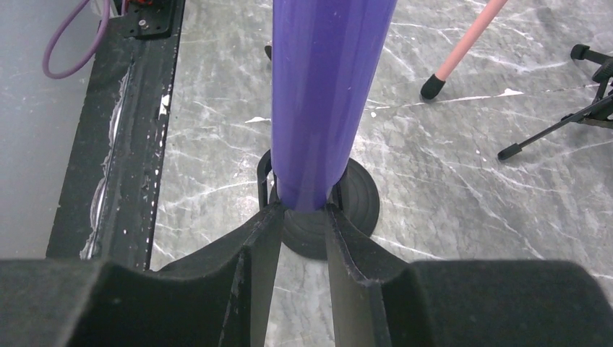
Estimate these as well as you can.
lateral correction for the tripod stand at 593,116	Right.
the black round-base stand at 354,191 side relative to gripper (left/right)	Right.
fingertips to the tripod stand at 593,116 along approach axis	6.7 inches.
the black round-base stand at 354,191 forward separation from the fingertips along the tool axis	4.5 inches.
